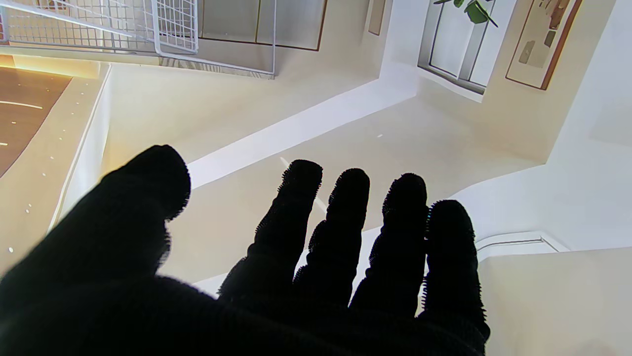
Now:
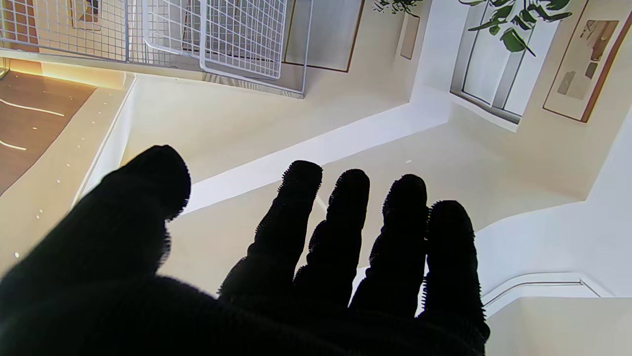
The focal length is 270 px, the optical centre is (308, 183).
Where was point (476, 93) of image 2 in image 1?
[443, 66]
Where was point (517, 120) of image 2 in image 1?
[482, 91]
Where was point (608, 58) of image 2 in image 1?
[565, 26]
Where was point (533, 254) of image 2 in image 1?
[499, 217]
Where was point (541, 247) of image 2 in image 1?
[506, 210]
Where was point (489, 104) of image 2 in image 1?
[455, 76]
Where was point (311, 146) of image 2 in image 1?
[287, 126]
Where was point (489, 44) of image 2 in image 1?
[453, 17]
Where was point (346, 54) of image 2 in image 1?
[315, 33]
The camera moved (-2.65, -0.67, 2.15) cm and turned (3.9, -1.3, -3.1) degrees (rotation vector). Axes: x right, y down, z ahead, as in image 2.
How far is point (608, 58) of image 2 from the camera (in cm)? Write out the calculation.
In image 1: (565, 26)
Lens distortion: too large to triangulate
Depth: about 37.5 cm
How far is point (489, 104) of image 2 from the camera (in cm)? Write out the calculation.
In image 1: (455, 76)
Lens distortion: small
Without the rotation = (455, 76) rotated by (-3.9, 1.3, 3.1) degrees = (465, 104)
Shift in x = 465 - 489 = -24 px
Pixels from centre = 465 - 308 = 157 px
Depth = (focal length * move right - pixels from centre * move ahead) / shift = (270 * (-2.65) - 157 * 2.15) / (-24) = (-715.5 - 337.55) / (-24) = -1053.05 / (-24) = 43.9 cm
